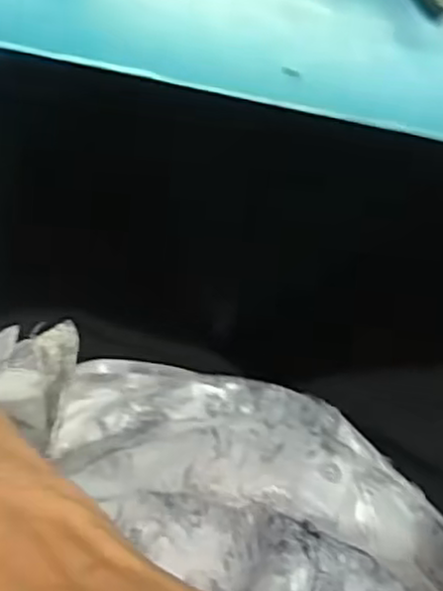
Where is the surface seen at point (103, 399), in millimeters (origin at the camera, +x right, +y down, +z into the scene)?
(-71, 63, 432)

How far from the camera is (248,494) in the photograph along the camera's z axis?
1.140 feet

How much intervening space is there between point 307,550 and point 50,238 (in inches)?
28.44

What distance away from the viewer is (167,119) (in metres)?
0.891

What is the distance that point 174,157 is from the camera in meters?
0.906

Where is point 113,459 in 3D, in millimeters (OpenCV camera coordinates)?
(-46, 70, 303)

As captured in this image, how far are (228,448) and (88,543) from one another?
209 millimetres

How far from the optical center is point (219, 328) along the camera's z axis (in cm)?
95.2

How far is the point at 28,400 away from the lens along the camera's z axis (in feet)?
1.026

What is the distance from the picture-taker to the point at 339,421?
17.68 inches

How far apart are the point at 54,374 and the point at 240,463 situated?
101 millimetres

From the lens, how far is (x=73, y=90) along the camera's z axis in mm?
883

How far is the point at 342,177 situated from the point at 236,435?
1.654 ft

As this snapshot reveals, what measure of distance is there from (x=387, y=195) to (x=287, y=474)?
456 millimetres

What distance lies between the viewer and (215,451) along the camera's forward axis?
341mm

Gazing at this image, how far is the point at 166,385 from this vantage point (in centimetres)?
44.8

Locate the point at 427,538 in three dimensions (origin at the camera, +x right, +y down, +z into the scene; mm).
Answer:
(102, 121, 360)

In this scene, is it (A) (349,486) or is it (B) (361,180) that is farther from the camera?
(B) (361,180)

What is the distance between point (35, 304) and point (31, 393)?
0.647 meters
